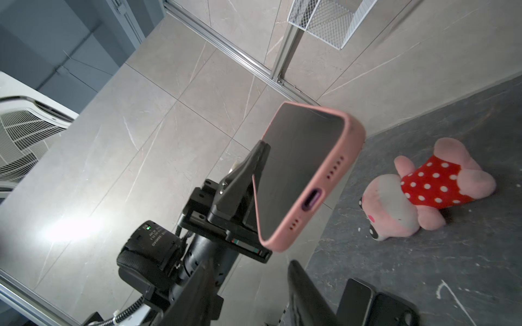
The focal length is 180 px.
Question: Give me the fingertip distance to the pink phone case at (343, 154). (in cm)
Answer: 6.9cm

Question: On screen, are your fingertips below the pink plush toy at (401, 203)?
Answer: yes

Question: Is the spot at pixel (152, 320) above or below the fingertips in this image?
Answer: below

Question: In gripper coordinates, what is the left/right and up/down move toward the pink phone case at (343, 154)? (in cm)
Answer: 3.7cm right, 5.8cm up

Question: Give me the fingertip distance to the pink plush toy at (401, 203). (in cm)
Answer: 35.3cm

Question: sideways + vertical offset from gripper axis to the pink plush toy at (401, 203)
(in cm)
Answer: 26.6cm right, 11.7cm down

